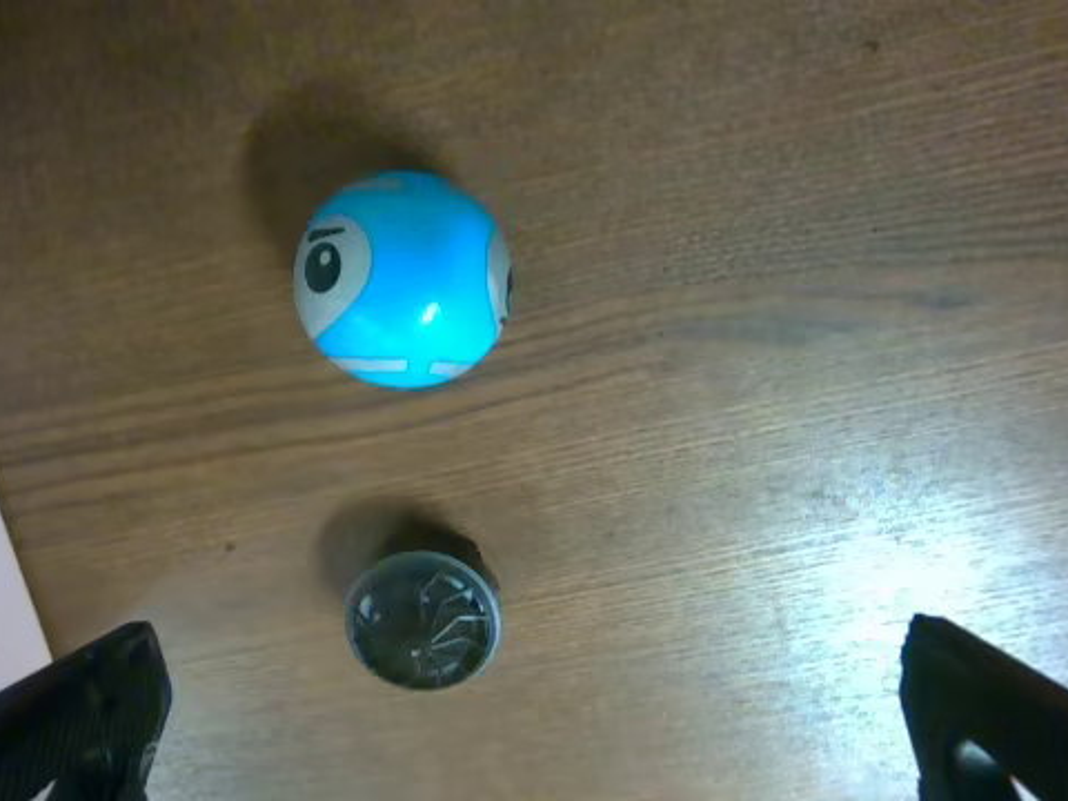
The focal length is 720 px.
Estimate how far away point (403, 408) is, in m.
0.25
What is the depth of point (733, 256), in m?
0.23
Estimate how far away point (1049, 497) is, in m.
0.25
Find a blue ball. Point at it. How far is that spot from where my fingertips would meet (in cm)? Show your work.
Where the fingertips would meet: at (512, 662), depth ~ 9.5 cm
Blue ball: at (403, 256), depth ~ 17.9 cm
Ahead = object depth - fingertip depth = 17.9 - 9.5 = 8.4 cm
Right of the fingertips ~ -2.7 cm
Down from the fingertips ~ -7.0 cm
Distance = sqrt(ahead**2 + right**2 + down**2) = sqrt(8.4**2 + (-2.7)**2 + (-7.0)**2) = 11.3 cm
